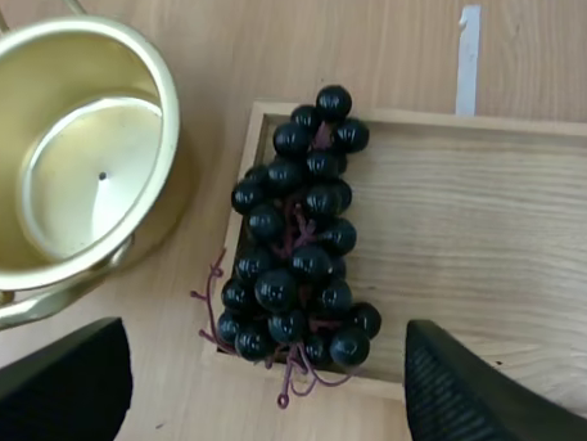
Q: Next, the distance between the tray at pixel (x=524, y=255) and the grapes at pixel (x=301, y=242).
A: 0.124 meters
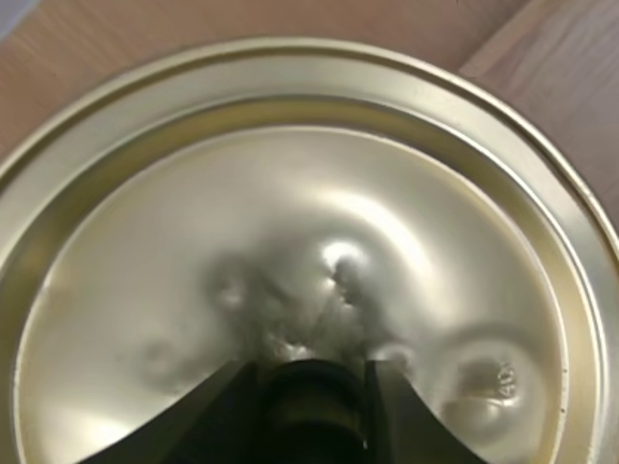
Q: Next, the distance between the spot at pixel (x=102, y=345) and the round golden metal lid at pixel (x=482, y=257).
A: 0.084 meters
